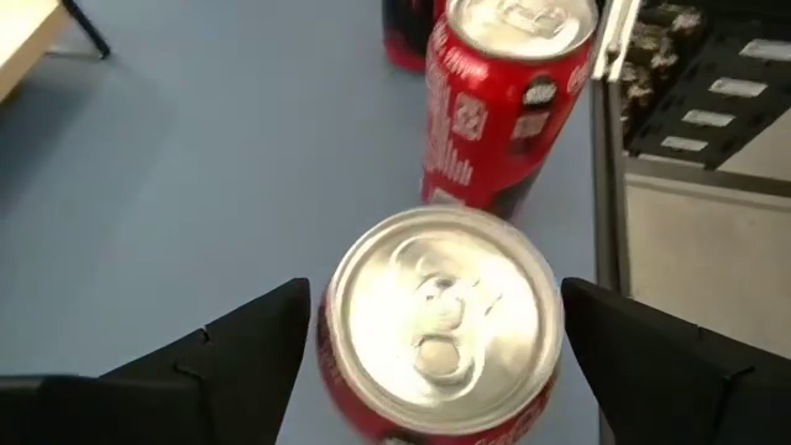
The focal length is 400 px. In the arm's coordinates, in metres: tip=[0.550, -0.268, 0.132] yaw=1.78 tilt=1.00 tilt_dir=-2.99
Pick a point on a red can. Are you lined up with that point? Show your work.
Red can: pixel (435, 324)
Spot straight below the gripper: (436, 296)
Gap right in the image: about -0.003 m
Gap up in the image: about -0.014 m
Image right, in the arm's axes = (cos(yaw), sin(yaw)) = (cos(1.78), sin(1.78)) = (-0.208, 0.978)
Image up, in the arm's axes = (-sin(yaw), cos(yaw)) = (-0.978, -0.208)
Move = gap right * image right + gap up * image up = -0.003 * (-0.208, 0.978) + (-0.014) * (-0.978, -0.208) = (0.014, 0.000) m
Target = tip + move = (0.550, -0.268) + (0.014, 0.000) = (0.564, -0.268) m
Distance to move = sqrt(0.014^2 + 0.000^2) = 0.014 m
Lined up (within 0.02 m)? 0.014 < 0.02, so yes
